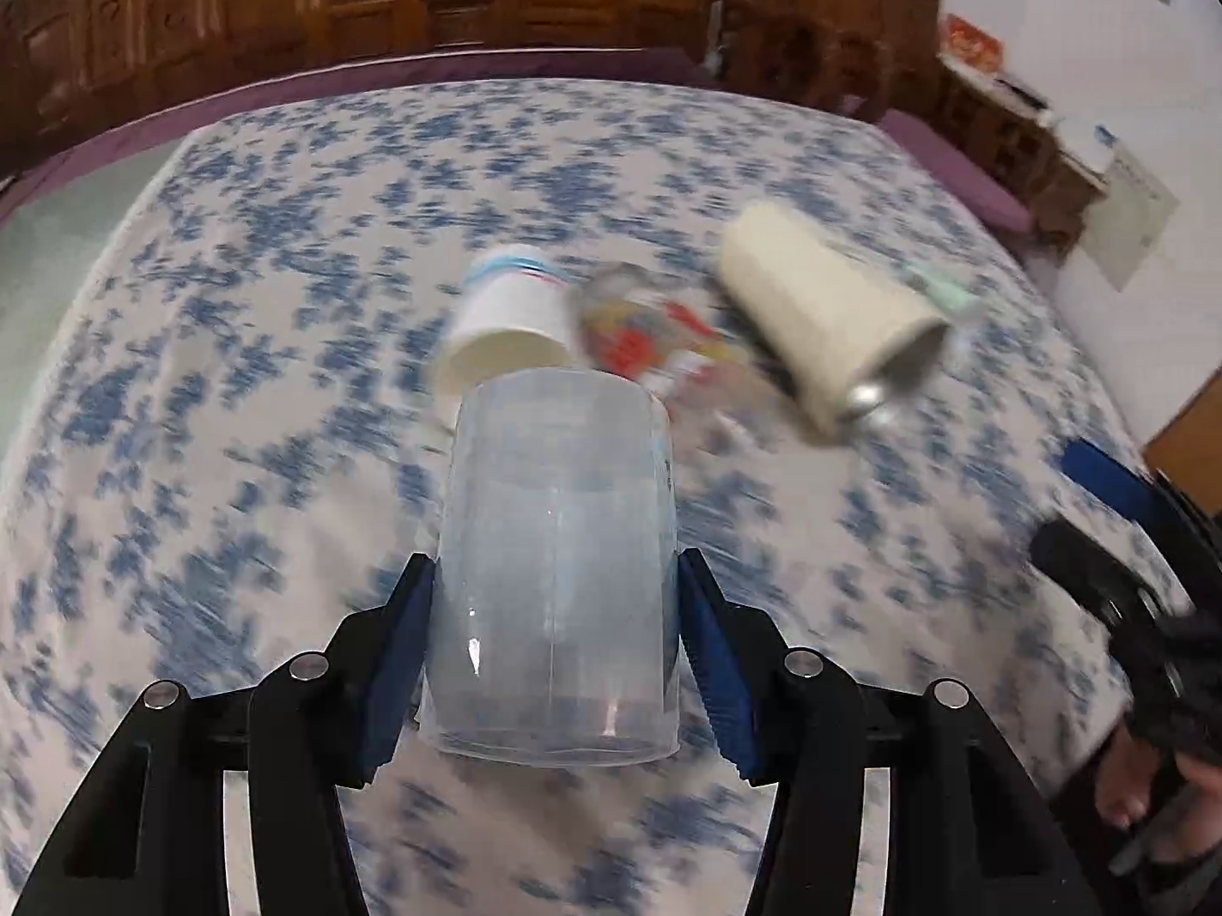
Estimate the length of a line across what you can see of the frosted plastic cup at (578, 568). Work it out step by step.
Physical span: about 4.8 cm
Edges: (437, 568), (674, 568)
Span in pixels = 674 - 437 = 237 px
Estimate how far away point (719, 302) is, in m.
0.32
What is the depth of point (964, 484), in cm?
25.5
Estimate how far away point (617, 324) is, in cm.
23.1
